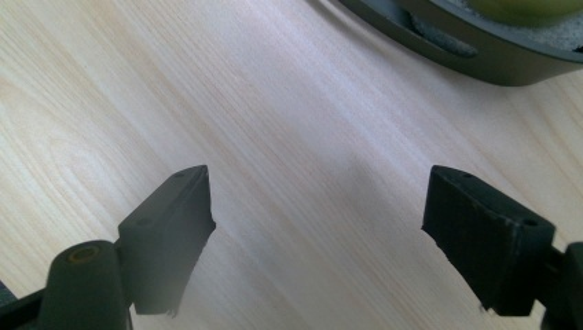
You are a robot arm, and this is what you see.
How far does the camera sit from pixel (470,164)? In metres, please.
0.143
Pixel (293,80) vs pixel (479,256): how much deeper into the scene is the first? In metres, please.
0.069
What's the depth to pixel (191,96)? In metres, please.
0.144
